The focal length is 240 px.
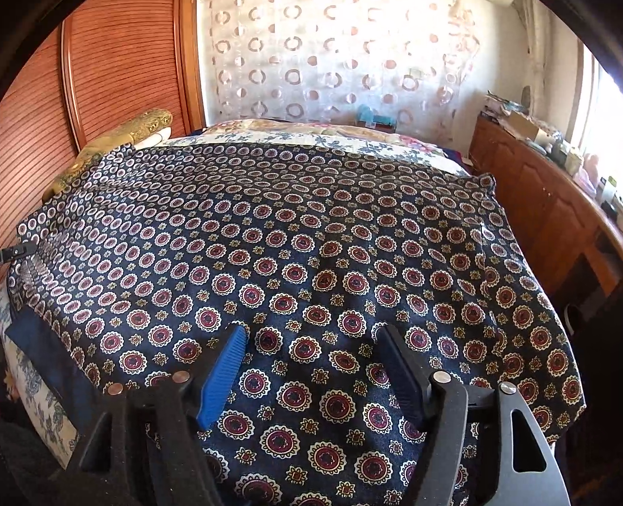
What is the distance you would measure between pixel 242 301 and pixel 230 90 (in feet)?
7.893

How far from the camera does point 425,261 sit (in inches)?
6.92

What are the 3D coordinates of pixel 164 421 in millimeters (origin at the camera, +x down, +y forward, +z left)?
(47, 49, 42)

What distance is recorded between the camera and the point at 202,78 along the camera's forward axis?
1.776m

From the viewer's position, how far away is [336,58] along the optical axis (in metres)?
1.517

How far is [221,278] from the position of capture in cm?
16.0

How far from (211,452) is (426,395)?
0.097 metres

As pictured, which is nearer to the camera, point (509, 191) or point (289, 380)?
point (289, 380)

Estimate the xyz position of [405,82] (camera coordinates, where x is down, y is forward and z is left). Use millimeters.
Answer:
(-1372, 1527, -737)

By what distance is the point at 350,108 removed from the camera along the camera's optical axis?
1804mm

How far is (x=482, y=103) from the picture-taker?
4.601 feet

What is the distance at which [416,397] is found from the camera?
66 millimetres

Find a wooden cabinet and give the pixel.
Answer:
[551, 210]

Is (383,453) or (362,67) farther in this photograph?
(362,67)

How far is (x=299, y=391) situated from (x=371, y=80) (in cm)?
214.5

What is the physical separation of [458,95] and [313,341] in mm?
2213

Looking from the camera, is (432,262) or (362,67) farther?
(362,67)

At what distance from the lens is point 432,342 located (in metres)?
0.130
